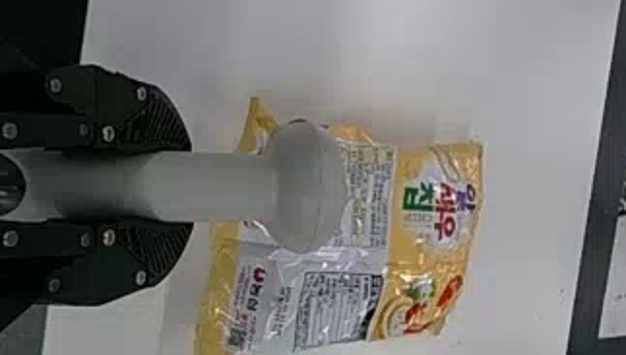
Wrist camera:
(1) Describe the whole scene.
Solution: A pale grey tool with a round, cup-like end extends from between two black gripper fingers on the left. It is over a shiny yellow and silver packet with Korean writing, which lies on a white surface. Dark areas show at the edges of the view.
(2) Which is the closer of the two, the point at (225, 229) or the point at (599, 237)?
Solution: the point at (225, 229)
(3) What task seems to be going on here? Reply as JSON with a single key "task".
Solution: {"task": "using a suction cup tool to pick up or handle a snack packet"}
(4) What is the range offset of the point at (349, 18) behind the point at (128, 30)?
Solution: 79 mm
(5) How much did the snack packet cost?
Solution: Can't tell from the photo.
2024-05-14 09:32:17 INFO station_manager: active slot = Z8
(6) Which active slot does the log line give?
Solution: The log line gives the active slot as Z8.
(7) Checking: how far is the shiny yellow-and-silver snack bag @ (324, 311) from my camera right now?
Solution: 294 mm
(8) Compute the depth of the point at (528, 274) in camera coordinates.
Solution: 494 mm
